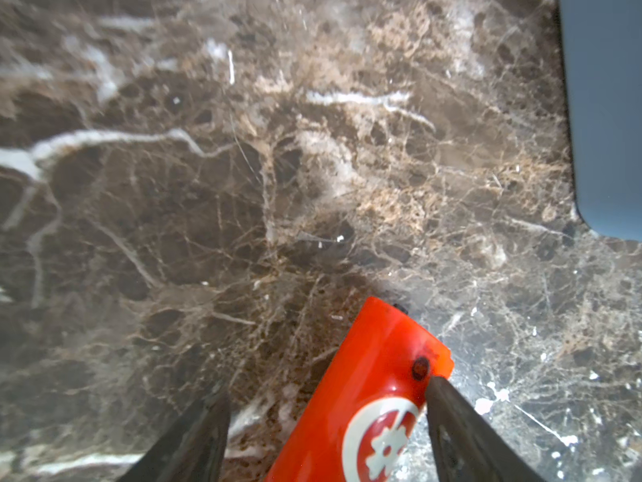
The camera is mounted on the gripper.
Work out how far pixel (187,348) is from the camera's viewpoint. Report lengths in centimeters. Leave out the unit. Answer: 11.0
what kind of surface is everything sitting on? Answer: a brown marble-look surface
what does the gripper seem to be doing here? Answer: grasping a red object
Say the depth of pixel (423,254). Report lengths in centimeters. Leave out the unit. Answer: 12.5
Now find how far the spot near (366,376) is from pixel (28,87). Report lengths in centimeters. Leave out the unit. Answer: 15.5
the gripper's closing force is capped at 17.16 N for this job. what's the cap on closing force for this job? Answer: 17.16 N
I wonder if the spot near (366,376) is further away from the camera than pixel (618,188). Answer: no
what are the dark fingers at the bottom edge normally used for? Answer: they're used to grip and hold objects so they can be picked up or moved.
